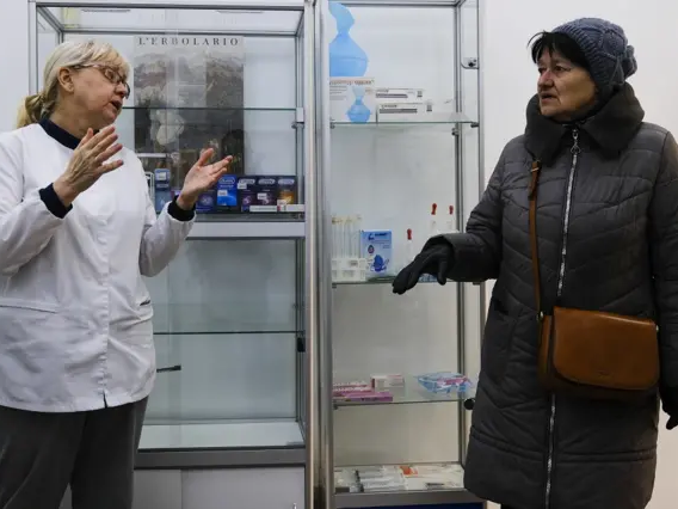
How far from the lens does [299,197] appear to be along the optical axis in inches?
96.0

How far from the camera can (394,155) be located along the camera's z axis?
2.63 m

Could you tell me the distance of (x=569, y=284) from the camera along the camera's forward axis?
1.62 metres

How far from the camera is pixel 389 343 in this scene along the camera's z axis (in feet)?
8.82

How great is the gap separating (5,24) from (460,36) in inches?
65.4

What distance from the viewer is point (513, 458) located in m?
1.65

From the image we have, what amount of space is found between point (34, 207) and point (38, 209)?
0.01 m

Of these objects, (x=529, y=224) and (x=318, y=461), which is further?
(x=318, y=461)

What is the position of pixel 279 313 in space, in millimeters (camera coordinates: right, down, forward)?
(-227, 227, 2676)

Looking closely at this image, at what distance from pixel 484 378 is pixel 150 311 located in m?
0.92

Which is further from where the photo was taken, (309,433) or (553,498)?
(309,433)

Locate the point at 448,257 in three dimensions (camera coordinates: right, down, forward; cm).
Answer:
(28, 1, 179)

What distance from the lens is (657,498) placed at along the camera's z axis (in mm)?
2834

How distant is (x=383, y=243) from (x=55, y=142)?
1.12 metres

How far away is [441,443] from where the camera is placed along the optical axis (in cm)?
270

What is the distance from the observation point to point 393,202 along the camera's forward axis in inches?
105

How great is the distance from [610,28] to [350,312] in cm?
139

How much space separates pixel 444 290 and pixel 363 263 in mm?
424

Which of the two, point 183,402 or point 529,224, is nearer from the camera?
point 529,224

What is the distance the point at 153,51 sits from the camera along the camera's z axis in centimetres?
246

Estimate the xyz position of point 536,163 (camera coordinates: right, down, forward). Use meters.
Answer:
(0.48, -0.22, 1.71)
